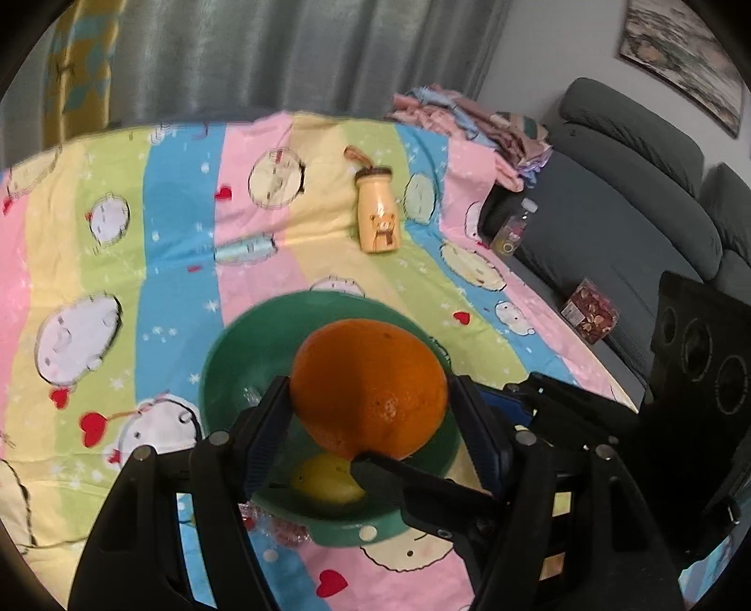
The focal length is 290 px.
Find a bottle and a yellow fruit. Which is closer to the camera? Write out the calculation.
Bottle: pixel (377, 215), depth ≈ 44.1 cm
Yellow fruit: pixel (328, 480), depth ≈ 17.4 cm
Depths: 17.4 < 44.1
Closer: yellow fruit
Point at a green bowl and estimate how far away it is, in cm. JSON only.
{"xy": [221, 357], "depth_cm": 20.4}
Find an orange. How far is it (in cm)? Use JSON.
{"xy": [365, 376], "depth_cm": 9.1}
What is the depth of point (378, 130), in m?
0.479
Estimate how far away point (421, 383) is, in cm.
9.8
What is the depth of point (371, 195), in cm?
43.9
